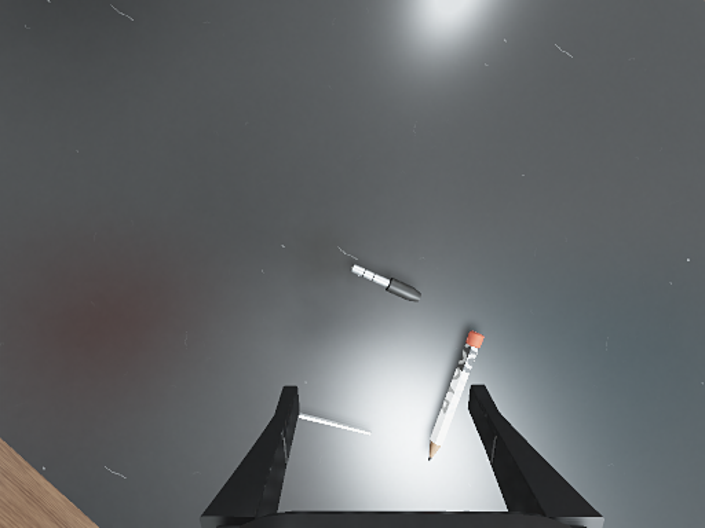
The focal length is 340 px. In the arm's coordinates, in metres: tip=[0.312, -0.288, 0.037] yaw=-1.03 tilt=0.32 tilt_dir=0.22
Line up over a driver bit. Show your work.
Driver bit: pixel (335, 424)
Where the gripper would land: (362, 346)
Gap right in the picture ≈ -0.021 m
Gap up in the picture ≈ -0.056 m
Picture right, in the arm's axes = (cos(yaw), sin(yaw)) = (cos(-1.03), sin(-1.03)) = (0.515, -0.857)
Picture up, in the arm's axes = (-sin(yaw), cos(yaw)) = (0.857, 0.515)
Move = gap right · picture right + gap up · picture up = -0.021 · (0.515, -0.857) + (-0.056) · (0.857, 0.515) = (-0.059, -0.011) m
Goal = tip + move = (0.312, -0.288) + (-0.059, -0.011) = (0.253, -0.299) m
Length of the move = √((-0.059)² + (-0.011)²) = 0.060 m
Lined up to begin with (within 0.02 m)? 0.060 ≥ 0.02, so no
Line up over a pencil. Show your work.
Pencil: pixel (455, 392)
Where the gripper would land: (362, 346)
Gap right in the picture ≈ 0.067 m
Gap up in the picture ≈ -0.033 m
Picture right, in the arm's axes = (cos(yaw), sin(yaw)) = (cos(-1.03), sin(-1.03)) = (0.515, -0.857)
Picture up, in the arm's axes = (-sin(yaw), cos(yaw)) = (0.857, 0.515)
Move = gap right · picture right + gap up · picture up = 0.067 · (0.515, -0.857) + (-0.033) · (0.857, 0.515) = (0.006, -0.074) m
Goal = tip + move = (0.312, -0.288) + (0.006, -0.074) = (0.318, -0.362) m
Length of the move = √(0.006² + (-0.074)²) = 0.074 m
Lined up to begin with (within 0.02 m)? 0.074 ≥ 0.02, so no
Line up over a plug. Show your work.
Plug: pixel (388, 283)
Where the gripper would land: (362, 346)
Gap right in the picture ≈ 0.019 m
Gap up in the picture ≈ 0.048 m
Picture right, in the arm's axes = (cos(yaw), sin(yaw)) = (cos(-1.03), sin(-1.03)) = (0.515, -0.857)
Picture up, in the arm's axes = (-sin(yaw), cos(yaw)) = (0.857, 0.515)
Move = gap right · picture right + gap up · picture up = 0.019 · (0.515, -0.857) + 0.048 · (0.857, 0.515) = (0.051, 0.008) m
Goal = tip + move = (0.312, -0.288) + (0.051, 0.008) = (0.363, -0.280) m
Length of the move = √(0.051² + 0.008²) = 0.052 m
Lined up to begin with (within 0.02 m)? 0.052 ≥ 0.02, so no
